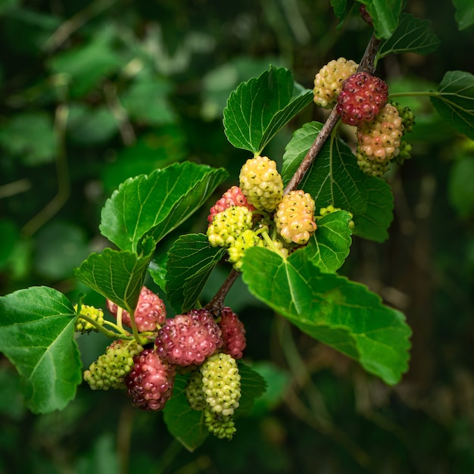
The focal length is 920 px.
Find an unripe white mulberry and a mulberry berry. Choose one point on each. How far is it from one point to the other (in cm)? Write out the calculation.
Unripe white mulberry: pixel (221, 383), depth: about 27.6 cm
Mulberry berry: pixel (188, 338), depth: about 27.8 cm
Difference across the image: about 1.7 cm
Depth difference = 27.8 - 27.6 = 0.2 cm
Total distance = sqrt(difference across the image^2 + depth difference^2) = sqrt(1.7^2 + 0.2^2) = 1.7 cm
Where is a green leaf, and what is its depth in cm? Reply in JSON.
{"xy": [332, 310], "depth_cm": 25.6}
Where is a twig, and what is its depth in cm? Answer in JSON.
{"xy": [332, 119], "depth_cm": 29.3}
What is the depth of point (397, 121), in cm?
28.8
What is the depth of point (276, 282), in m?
0.26
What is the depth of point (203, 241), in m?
0.28
